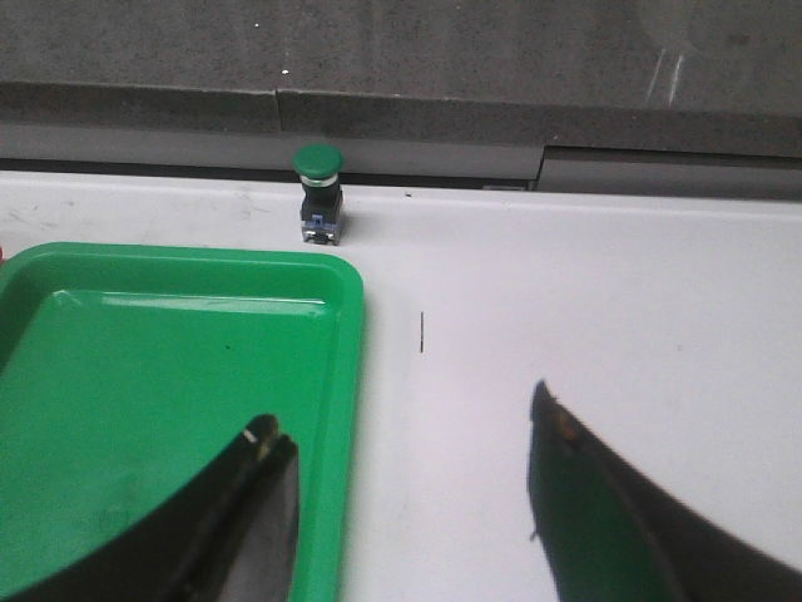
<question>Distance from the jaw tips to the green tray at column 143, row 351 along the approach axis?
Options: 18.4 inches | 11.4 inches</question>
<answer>11.4 inches</answer>
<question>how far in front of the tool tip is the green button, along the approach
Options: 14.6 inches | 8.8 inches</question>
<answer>14.6 inches</answer>
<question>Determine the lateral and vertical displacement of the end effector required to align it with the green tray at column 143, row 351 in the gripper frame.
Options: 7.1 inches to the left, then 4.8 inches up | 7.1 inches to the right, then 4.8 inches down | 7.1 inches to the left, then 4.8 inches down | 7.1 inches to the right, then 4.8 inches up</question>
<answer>7.1 inches to the left, then 4.8 inches down</answer>
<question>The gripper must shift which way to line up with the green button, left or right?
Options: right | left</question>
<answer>left</answer>
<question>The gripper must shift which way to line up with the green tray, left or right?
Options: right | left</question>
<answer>left</answer>
